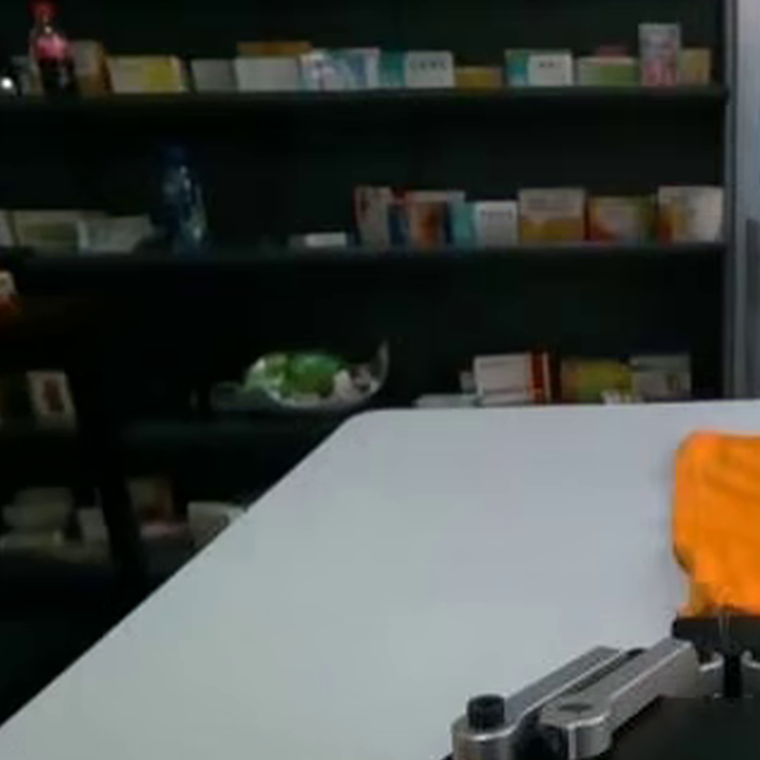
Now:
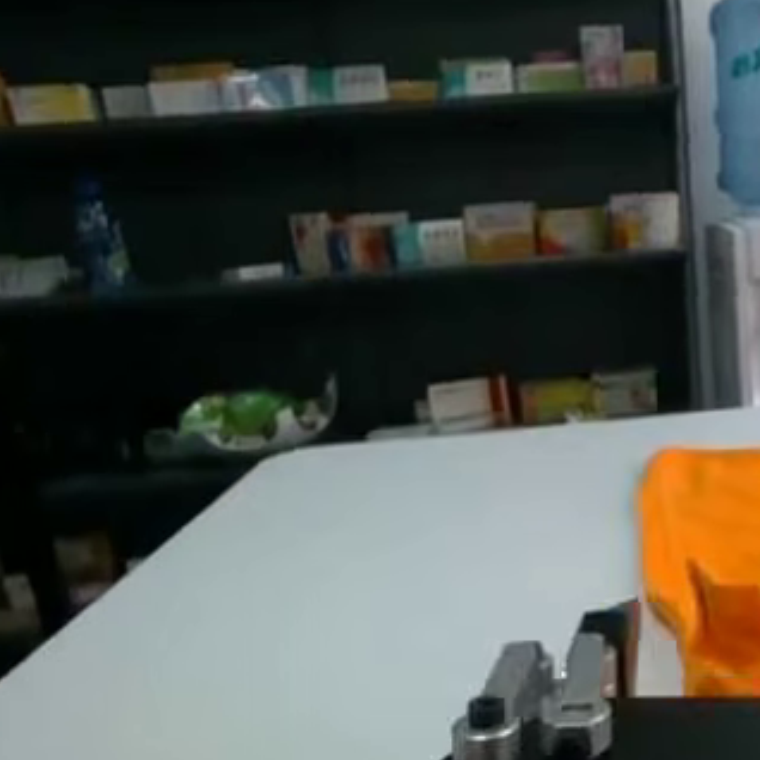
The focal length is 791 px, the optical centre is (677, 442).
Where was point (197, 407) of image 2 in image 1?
[261, 364]
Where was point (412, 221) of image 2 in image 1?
[468, 200]
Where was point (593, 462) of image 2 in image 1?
[638, 440]
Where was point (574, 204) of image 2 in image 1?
[624, 193]
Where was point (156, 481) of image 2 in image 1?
[219, 430]
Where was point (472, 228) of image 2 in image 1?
[524, 210]
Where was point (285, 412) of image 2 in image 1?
[342, 374]
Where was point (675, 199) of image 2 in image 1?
[719, 194]
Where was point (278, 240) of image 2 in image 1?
[342, 210]
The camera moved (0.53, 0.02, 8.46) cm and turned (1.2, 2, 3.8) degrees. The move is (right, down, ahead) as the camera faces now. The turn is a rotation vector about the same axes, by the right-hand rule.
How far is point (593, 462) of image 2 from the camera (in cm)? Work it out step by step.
Match in image 1: (638, 440)
Lens distortion: small
Corrected for the turn = (638, 440) rotated by (-1.2, -2, -3.8) degrees = (611, 460)
Shift in x = 611 − 593 = 18 px
Pixels from centre = 611 − 677 = -66 px
Depth = (focal length × move right − pixels from centre × move ahead) ÷ shift = (791 × 0.53 − (-66) × 8.46) ÷ 18 = (419.23 − (-558.36)) ÷ 18 = 977.59 ÷ 18 = 54.3 cm
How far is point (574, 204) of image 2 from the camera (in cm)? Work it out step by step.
Match in image 1: (624, 193)
Lens distortion: small
Corrected for the turn = (624, 193) rotated by (-1.2, -2, -3.8) degrees = (581, 215)
Shift in y = 215 − 204 = 11 px
Pixels from centre = 215 − 442 = -227 px
Depth = (focal length × move down − pixels from centre × move ahead) ÷ shift = (791 × 0.02 − (-227) × 8.46) ÷ 11 = (15.82 − (-1920.42)) ÷ 11 = 1936.24 ÷ 11 = 176.0 cm
